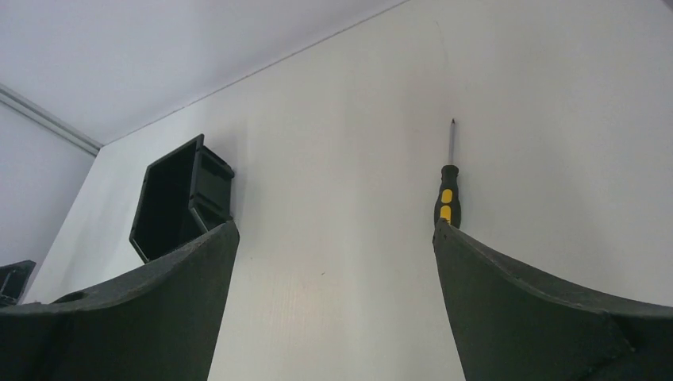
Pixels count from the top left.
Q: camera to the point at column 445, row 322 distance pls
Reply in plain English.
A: That's 293 mm.
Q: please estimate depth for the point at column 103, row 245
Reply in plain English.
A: Somewhere near 624 mm.
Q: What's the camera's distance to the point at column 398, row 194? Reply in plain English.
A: Approximately 378 mm.
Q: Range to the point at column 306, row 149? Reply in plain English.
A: I'd say 484 mm.
